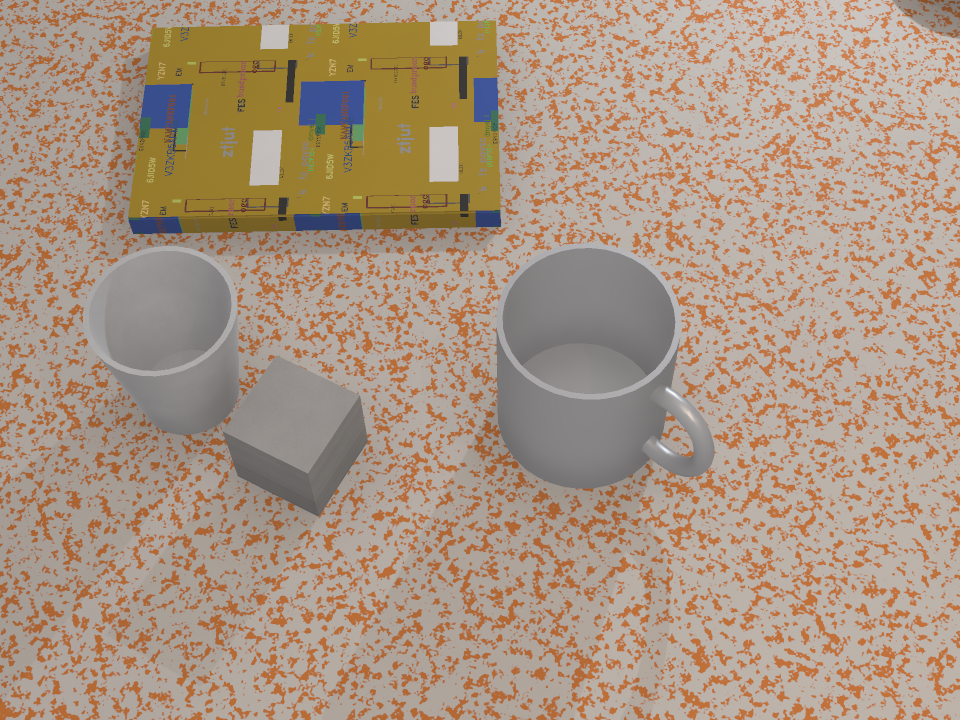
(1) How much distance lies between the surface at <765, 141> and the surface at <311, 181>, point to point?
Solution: Roughly 26.6 cm
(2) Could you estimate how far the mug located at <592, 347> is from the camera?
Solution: Roughly 83.1 cm
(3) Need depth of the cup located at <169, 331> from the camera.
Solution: Roughly 82.0 cm
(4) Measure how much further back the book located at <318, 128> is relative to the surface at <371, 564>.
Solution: Roughly 12.5 cm
